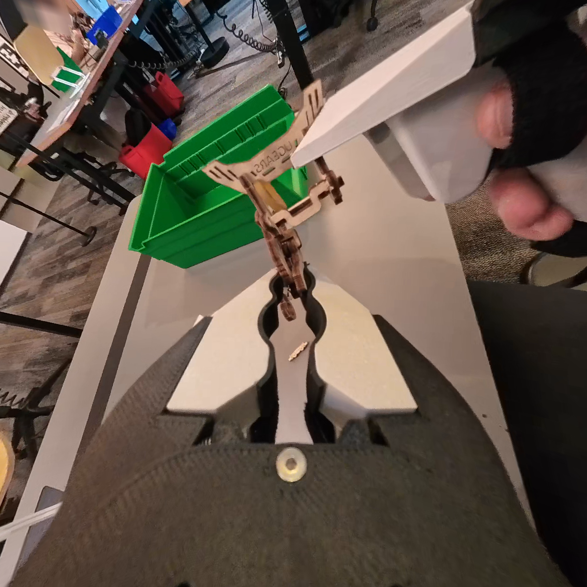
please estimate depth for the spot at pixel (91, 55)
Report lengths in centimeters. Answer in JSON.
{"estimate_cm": 205.9}

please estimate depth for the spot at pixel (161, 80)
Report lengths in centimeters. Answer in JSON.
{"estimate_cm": 261.3}

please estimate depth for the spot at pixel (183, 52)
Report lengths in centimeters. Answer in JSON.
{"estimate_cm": 322.1}

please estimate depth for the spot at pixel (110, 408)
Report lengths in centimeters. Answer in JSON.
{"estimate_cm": 43.2}

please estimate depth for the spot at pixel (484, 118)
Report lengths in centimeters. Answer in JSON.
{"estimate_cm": 8.7}

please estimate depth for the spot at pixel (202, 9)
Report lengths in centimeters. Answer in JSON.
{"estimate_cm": 393.8}

